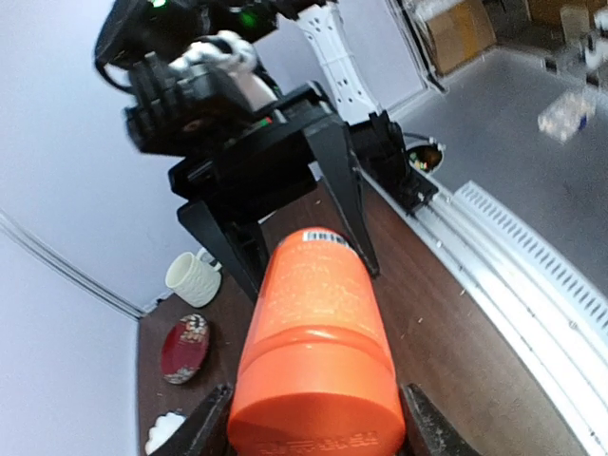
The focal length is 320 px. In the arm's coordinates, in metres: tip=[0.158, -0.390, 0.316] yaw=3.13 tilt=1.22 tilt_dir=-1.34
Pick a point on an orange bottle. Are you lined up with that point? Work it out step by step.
Orange bottle: at (317, 391)
Where the gripper would land if lowered straight down: (316, 403)
Gap right in the picture ≈ 0.017 m
Gap up in the picture ≈ -0.004 m
Picture right, in the arm's axes = (cos(yaw), sin(yaw)) = (cos(3.13), sin(3.13)) = (-1.000, 0.012)
Picture up, in the arm's axes = (-sin(yaw), cos(yaw)) = (-0.012, -1.000)
Move = gap right * picture right + gap up * picture up = 0.017 * (-1.000, 0.012) + (-0.004) * (-0.012, -1.000) = (-0.017, 0.004) m
Target = tip + move = (0.158, -0.390) + (-0.017, 0.004) = (0.141, -0.386) m
Length of the move = sqrt((-0.017)^2 + 0.004^2) = 0.017 m
Lined up (within 0.02 m)? 0.017 < 0.02, so yes
